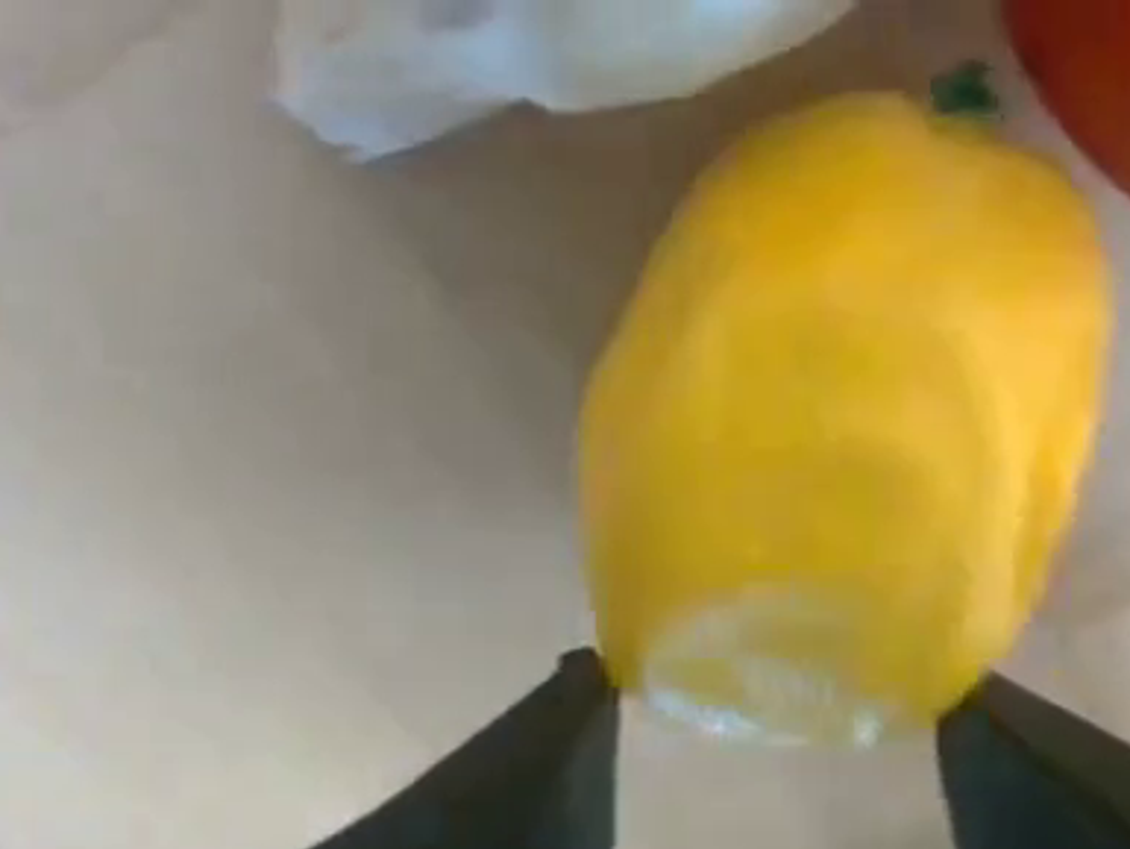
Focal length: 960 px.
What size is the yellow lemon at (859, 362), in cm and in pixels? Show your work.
Physical span ≈ 5.9 cm
Edge pixels: (736, 732), (942, 116)
Apparent span = √((942 − 736)² + (732 − 116)²) = 650 px
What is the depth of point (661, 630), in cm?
8.6
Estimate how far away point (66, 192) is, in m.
0.104
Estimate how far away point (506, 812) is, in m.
0.068
